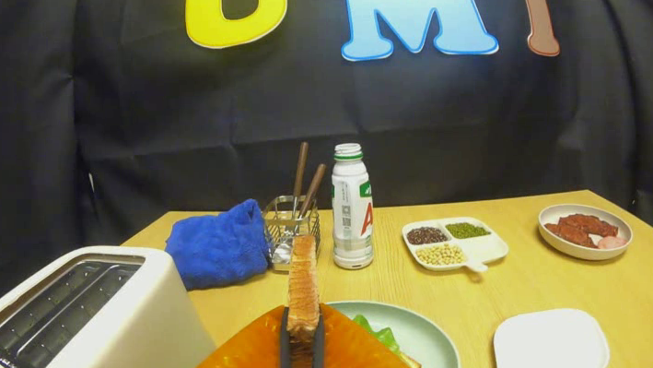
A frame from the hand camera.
Question: Depth to the pale green round plate at x=420, y=332, please.
Options: 46.3 cm | 27.6 cm
Answer: 27.6 cm

Question: Which of point x=414, y=289 or the toasted bread slice at x=304, y=288 is the shorter distance from the camera?
Options: point x=414, y=289 | the toasted bread slice at x=304, y=288
Answer: the toasted bread slice at x=304, y=288

Question: For this photo, is point x=526, y=112 or point x=85, y=274 closer to the camera?
Options: point x=85, y=274 | point x=526, y=112
Answer: point x=85, y=274

Question: Estimate the camera's range to point x=107, y=49.
Options: 30.2 cm | 128.7 cm | 62.3 cm | 265.7 cm
Answer: 62.3 cm

Question: What's the z-distance of point x=58, y=112 from the camera?
Options: 295.2 cm | 135.7 cm | 28.7 cm | 62.4 cm
Answer: 62.4 cm

Question: Depth to point x=367, y=33, please.
Options: 57.8 cm | 133.3 cm | 87.8 cm | 38.1 cm
Answer: 57.8 cm

Question: Can you tell how far point x=493, y=67 is from the camera?
Options: 56.4 cm | 31.9 cm | 99.4 cm | 18.1 cm
Answer: 56.4 cm

